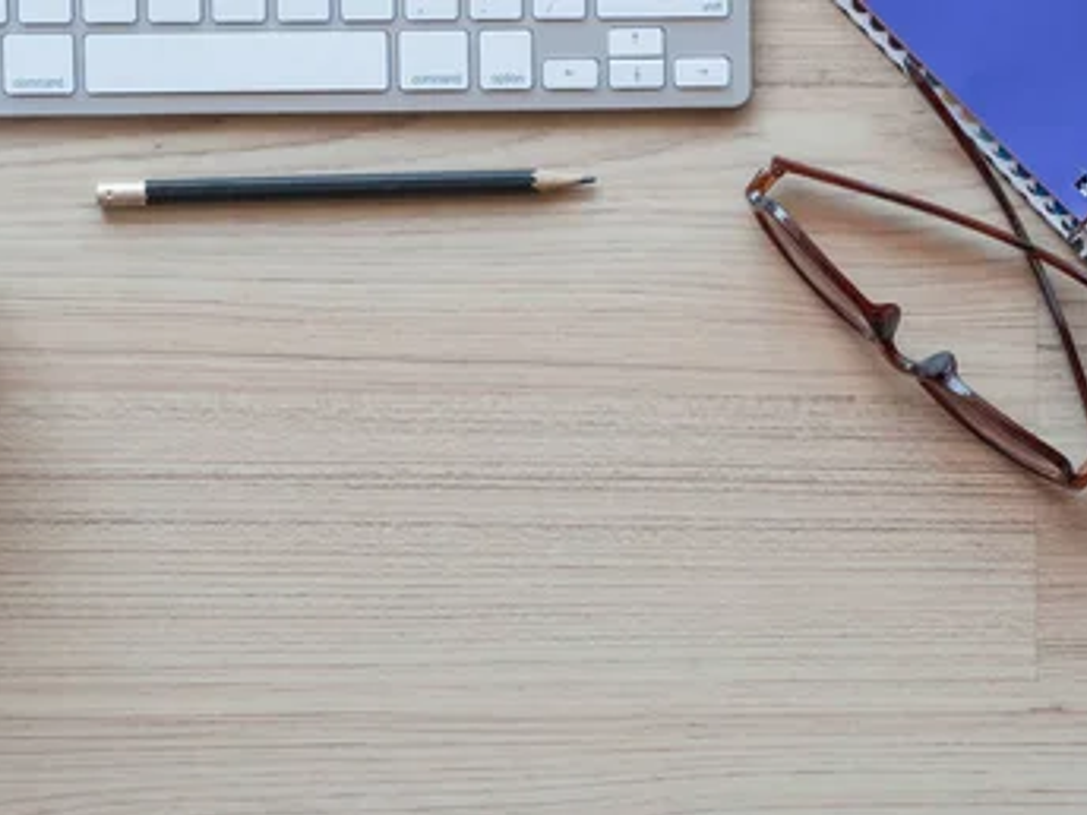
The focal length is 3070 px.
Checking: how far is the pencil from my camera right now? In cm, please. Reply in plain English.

88.9 cm from the camera.

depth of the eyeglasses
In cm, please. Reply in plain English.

About 88.9 cm.

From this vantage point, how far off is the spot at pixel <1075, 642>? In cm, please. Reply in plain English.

90.8 cm.

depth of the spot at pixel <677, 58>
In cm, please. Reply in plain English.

89.2 cm or so.

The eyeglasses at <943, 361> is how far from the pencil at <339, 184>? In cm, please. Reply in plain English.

Around 18.2 cm, point to point.

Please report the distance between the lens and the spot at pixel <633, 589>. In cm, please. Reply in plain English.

Looks like 90.2 cm.

